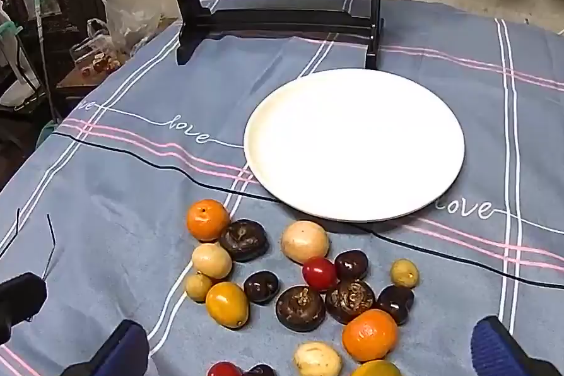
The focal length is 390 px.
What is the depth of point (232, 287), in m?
0.341
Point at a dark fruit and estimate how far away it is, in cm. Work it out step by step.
Location: (301, 306)
Edges: (276, 308), (324, 308)
Span in the image = 324 - 276 = 48 px
True span ≈ 4.3 cm
Depth = focal length · true span / span in the image = 390 · 4.3 / 48 = 34.9 cm
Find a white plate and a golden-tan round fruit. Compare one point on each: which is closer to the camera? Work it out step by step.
White plate: at (342, 144), depth ≈ 47.2 cm
Golden-tan round fruit: at (227, 304), depth ≈ 33.1 cm
Compare the depths: 33.1 < 47.2
Answer: golden-tan round fruit
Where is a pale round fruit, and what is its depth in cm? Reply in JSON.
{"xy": [318, 364], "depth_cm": 29.2}
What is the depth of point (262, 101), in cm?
54.1
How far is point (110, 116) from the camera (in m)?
0.551
